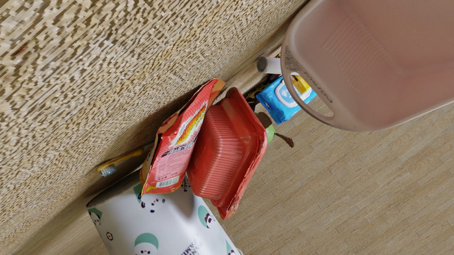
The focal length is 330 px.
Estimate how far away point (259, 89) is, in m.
0.824
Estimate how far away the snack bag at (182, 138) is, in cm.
47.7
